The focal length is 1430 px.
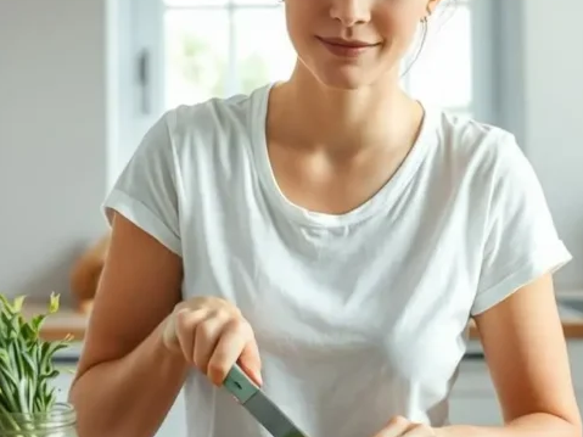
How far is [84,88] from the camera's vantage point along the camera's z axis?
3547 millimetres

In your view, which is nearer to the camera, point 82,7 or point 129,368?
point 129,368

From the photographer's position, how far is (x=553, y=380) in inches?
62.6

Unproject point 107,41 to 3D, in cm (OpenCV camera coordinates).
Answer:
(-46, -44, 354)

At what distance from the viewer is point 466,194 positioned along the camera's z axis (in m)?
1.64

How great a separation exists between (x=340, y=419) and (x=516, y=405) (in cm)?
20

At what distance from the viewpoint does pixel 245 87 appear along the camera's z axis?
367 centimetres

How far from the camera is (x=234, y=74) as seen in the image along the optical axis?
12.0 ft

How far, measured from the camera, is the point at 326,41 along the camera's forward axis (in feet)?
4.92

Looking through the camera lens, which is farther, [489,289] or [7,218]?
[7,218]

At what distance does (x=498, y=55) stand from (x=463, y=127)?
206 cm

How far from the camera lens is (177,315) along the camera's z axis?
130cm

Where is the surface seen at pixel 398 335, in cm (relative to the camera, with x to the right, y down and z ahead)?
(12, 13, 161)

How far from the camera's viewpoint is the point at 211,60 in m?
3.68

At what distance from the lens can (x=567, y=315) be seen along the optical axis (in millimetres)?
2990

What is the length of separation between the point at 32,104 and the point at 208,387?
2029mm

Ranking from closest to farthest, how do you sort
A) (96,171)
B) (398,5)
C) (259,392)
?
(259,392), (398,5), (96,171)

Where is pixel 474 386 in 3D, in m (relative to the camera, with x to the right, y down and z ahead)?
(0.37, 0.34, 2.94)

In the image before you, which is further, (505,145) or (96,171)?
(96,171)

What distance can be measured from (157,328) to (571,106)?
7.33 feet

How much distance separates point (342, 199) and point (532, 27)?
2.04 metres

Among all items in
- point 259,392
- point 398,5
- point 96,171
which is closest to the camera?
point 259,392

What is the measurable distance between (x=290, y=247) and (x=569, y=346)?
1348mm
